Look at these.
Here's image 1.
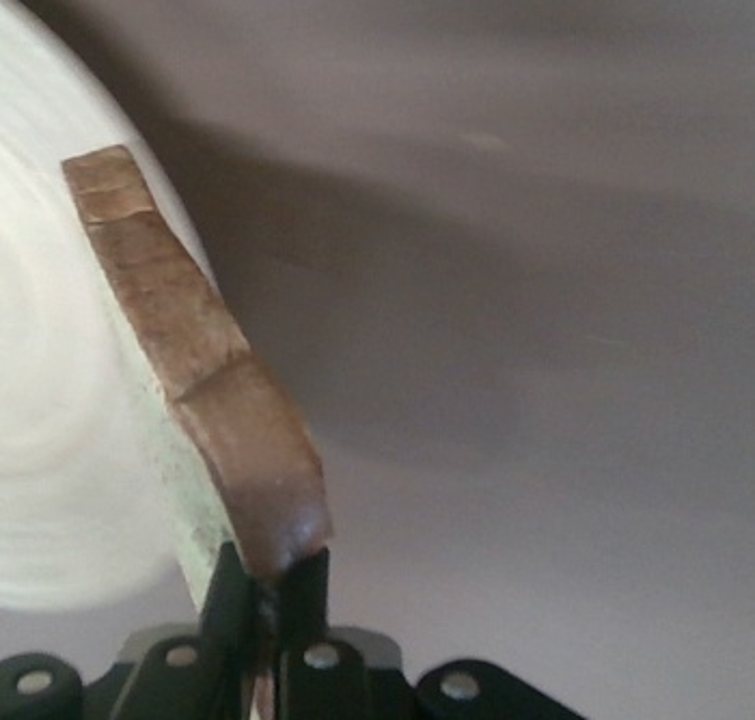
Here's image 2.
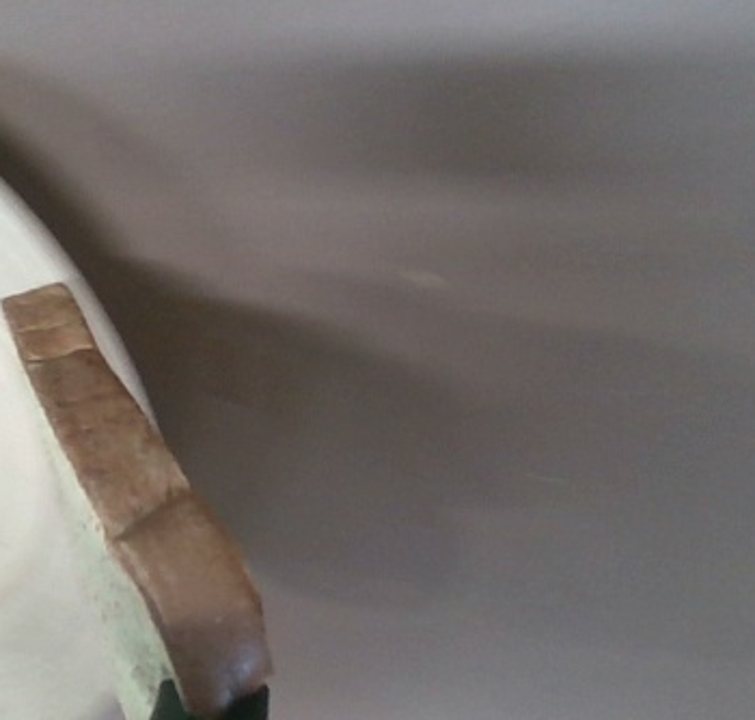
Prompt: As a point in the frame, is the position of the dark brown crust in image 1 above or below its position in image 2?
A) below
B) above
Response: B) above

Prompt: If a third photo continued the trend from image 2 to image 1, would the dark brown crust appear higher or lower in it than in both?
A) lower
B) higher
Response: B) higher

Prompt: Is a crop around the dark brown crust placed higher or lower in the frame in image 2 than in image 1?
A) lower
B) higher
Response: A) lower

